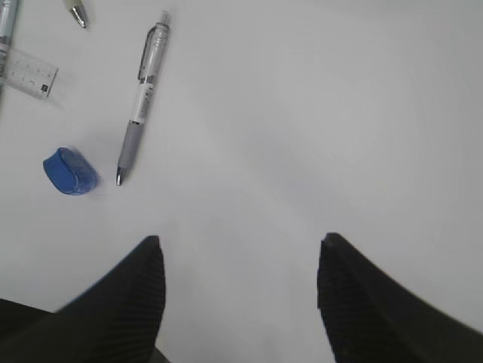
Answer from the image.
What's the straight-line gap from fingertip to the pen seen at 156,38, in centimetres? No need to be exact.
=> 24 centimeters
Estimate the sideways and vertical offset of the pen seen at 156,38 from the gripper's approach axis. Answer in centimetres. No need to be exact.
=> left: 6 centimeters, then up: 4 centimeters
